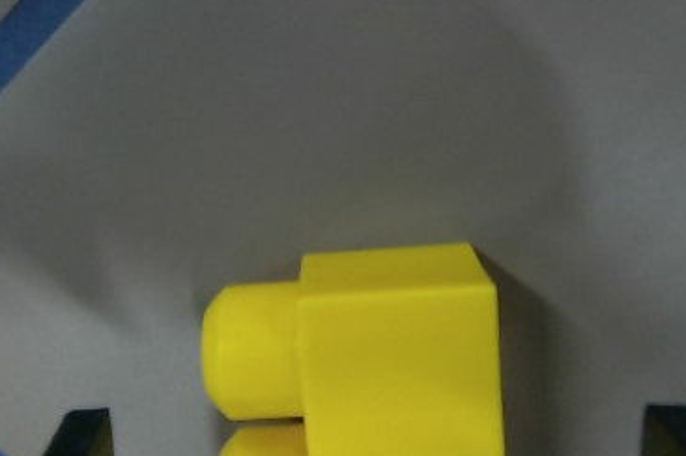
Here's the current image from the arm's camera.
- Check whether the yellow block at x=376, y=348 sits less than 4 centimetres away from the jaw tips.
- yes
